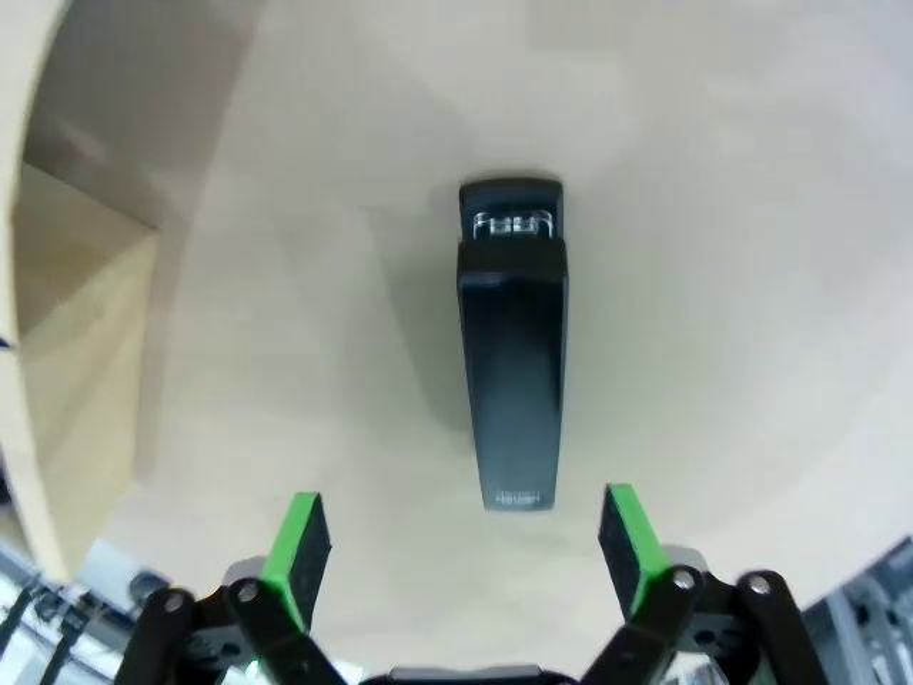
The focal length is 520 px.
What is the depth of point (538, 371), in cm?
13.7
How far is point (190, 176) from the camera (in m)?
0.163
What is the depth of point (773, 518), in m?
0.229
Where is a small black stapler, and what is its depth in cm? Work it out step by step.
Pixel: (511, 357)
Opposite edges: (462, 343), (565, 343)
Span in the image = 565 - 462 = 103 px
True span ≈ 2.7 cm
Depth = focal length * true span / span in the image = 520 * 2.7 / 103 = 13.6 cm
